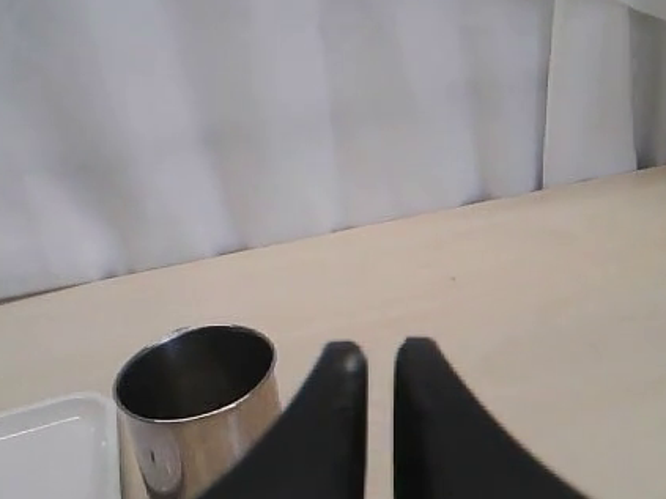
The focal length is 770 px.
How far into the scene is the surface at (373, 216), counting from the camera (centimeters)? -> about 74.6 centimeters
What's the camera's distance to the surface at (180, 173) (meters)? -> about 0.676 meters
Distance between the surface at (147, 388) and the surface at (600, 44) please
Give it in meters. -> about 0.527 meters
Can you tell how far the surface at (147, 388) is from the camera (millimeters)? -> about 429 millimeters
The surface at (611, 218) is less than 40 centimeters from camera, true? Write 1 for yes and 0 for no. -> 0
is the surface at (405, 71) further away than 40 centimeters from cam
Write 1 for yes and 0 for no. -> 1
